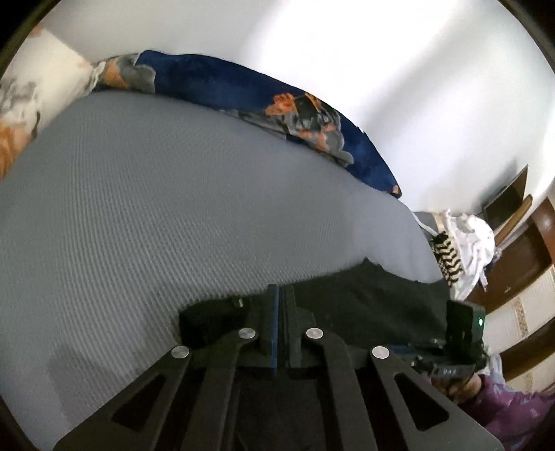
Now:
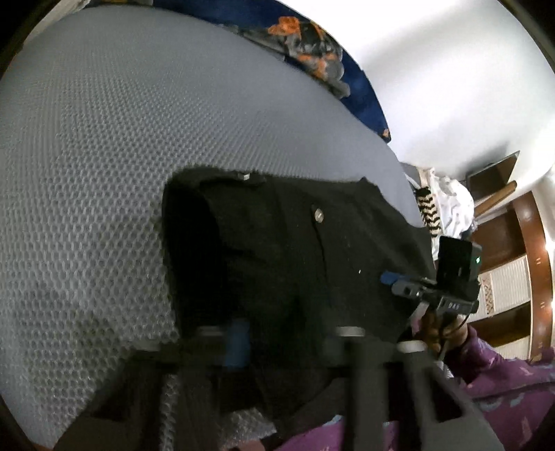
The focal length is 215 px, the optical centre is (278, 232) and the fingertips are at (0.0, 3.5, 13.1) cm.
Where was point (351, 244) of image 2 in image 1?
[349, 336]
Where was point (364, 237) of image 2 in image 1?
[364, 321]
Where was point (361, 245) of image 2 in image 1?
[360, 330]
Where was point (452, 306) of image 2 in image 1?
[447, 372]
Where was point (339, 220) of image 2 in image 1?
[336, 315]
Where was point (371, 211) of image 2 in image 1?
[372, 290]
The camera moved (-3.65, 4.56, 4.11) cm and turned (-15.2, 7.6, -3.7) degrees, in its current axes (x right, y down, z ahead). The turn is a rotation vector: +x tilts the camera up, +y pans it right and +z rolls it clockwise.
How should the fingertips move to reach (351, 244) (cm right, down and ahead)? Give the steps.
Same point in image 1: (349, 336)
Lens distortion: too large to triangulate
Depth: about 23.3 cm
Right of the camera: about 8.2 cm
Down from the camera: about 1.3 cm
From the fingertips = (right, down, depth) - fingertips = (8.2, 1.3, 23.3) - (0.0, 3.5, 13.1) = (8.2, -2.2, 10.2) cm
Between the fingers? no
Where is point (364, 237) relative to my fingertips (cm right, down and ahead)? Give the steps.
Same point in image 1: (364, 321)
Lens distortion: too large to triangulate
Depth: about 26.7 cm
Right of the camera: about 11.3 cm
Down from the camera: about 0.6 cm
From the fingertips = (right, down, depth) - fingertips = (11.3, 0.6, 26.7) - (0.0, 3.5, 13.1) = (11.3, -2.9, 13.6) cm
Between the fingers? no
